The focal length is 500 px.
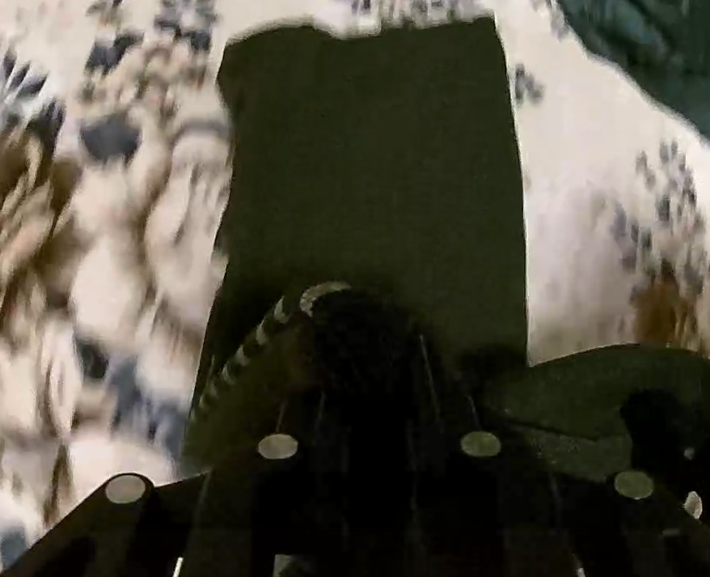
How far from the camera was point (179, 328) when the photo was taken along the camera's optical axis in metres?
0.30

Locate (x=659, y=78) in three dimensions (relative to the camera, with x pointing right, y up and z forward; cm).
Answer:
(41.0, 26.7, 53.3)

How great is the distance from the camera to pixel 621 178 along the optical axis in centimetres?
48.2

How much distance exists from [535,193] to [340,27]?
0.792ft

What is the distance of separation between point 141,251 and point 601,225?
41.1 cm

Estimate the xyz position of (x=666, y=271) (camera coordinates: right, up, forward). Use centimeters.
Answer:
(33.5, 0.8, 46.3)

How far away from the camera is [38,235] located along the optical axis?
0.28 m

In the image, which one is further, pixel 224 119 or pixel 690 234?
pixel 690 234

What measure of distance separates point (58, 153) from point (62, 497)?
23.2 centimetres

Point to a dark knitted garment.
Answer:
(375, 154)

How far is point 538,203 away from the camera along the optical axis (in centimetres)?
42.5

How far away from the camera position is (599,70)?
53.3 cm

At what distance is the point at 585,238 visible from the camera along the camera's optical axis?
1.426 ft

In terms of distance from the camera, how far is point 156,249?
12.29 inches

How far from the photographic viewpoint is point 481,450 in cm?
8.3

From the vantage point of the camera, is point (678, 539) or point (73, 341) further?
point (73, 341)

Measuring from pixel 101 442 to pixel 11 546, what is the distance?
0.10 meters

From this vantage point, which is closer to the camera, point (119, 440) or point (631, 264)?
point (119, 440)
